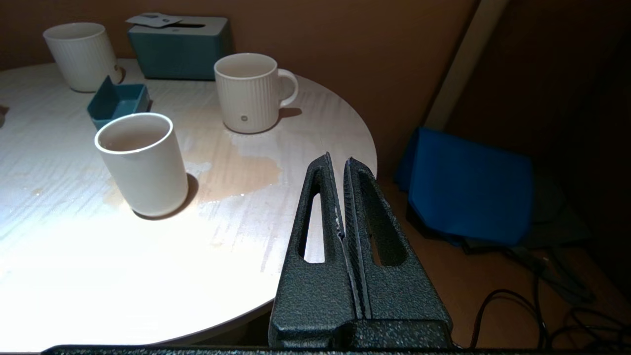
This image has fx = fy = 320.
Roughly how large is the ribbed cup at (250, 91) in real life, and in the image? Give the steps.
Physical size ~ 13.2 cm
Endpoints: (218, 98), (298, 83)
Size in the image = sqrt((298 - 218)**2 + (98 - 83)**2) = 81 px
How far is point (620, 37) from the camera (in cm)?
61.8
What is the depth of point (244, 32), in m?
0.699
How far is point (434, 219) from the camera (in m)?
0.704
